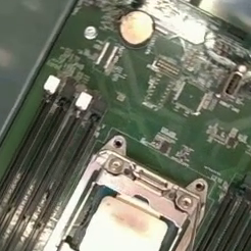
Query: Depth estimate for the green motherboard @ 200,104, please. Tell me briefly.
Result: About 25.0 cm.
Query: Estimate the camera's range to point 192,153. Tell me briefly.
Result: Estimated at 24.8 cm.
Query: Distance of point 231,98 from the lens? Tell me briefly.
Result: Roughly 25.1 cm.
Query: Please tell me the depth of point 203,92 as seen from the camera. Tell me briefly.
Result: Close to 25.0 cm.
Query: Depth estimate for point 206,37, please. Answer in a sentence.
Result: The camera is 25.1 cm from point 206,37.
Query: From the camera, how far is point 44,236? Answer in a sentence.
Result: Point 44,236 sits about 24.1 cm away.
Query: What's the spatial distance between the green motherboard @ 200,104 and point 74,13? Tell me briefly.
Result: Just about 9.4 cm.
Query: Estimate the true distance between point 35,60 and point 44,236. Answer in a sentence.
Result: My estimate is 10.5 cm.
